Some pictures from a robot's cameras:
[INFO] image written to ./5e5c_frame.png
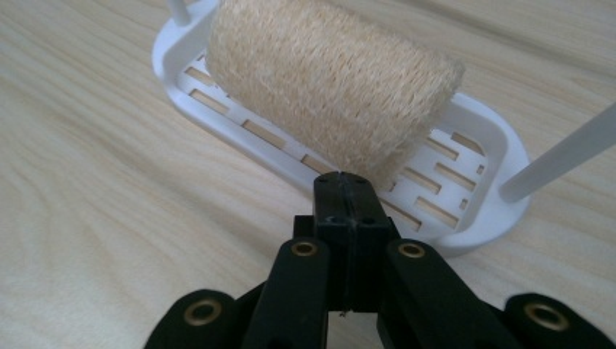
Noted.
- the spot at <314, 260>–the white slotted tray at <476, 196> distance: 0.083 m
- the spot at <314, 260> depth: 0.066 m
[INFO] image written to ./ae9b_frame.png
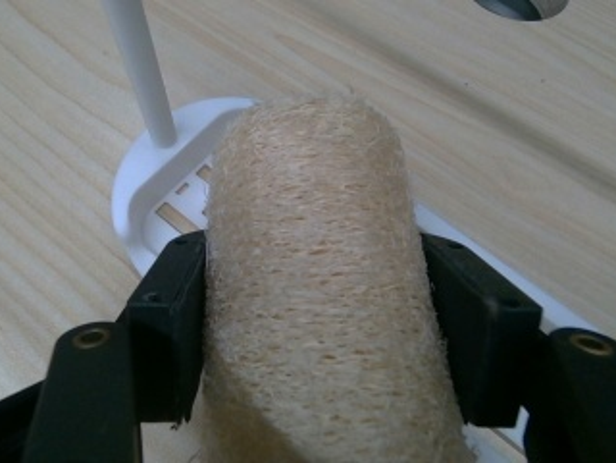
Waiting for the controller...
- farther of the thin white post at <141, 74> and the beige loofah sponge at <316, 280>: The thin white post
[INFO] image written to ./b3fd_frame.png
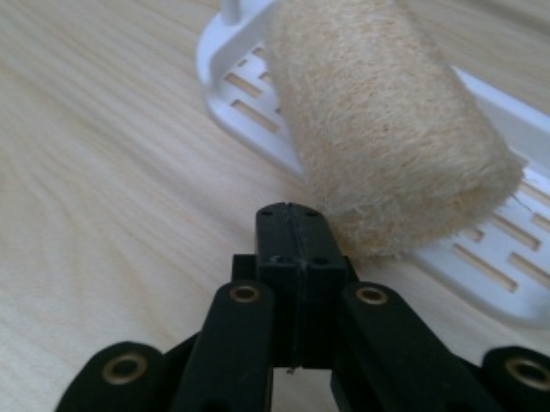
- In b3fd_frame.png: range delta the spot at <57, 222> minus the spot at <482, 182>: 0.031 m
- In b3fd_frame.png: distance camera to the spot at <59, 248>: 0.124 m
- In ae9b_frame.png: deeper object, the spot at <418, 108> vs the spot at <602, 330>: The spot at <418, 108>
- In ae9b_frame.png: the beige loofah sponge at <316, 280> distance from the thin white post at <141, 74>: 0.065 m
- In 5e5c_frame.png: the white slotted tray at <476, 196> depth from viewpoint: 0.119 m
